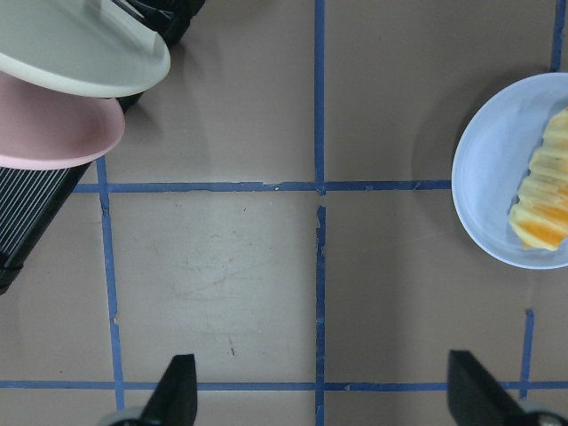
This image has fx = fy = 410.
Does the spot at pixel (119, 232) fall at a range of less than 30 centimetres from the camera? Yes or no?
Answer: no
Measured from the camera, is the spot at pixel (32, 101) farther than the spot at pixel (451, 40)? Yes or no?
Answer: no
How far off is the spot at pixel (90, 406) from the spot at pixel (440, 54)? Answer in centimeters. No need to be exact. Say it as you would aloud.
Answer: fifty-seven centimetres
does the spot at pixel (90, 406) exceed 100 centimetres in distance from the camera
Yes or no?
Answer: no
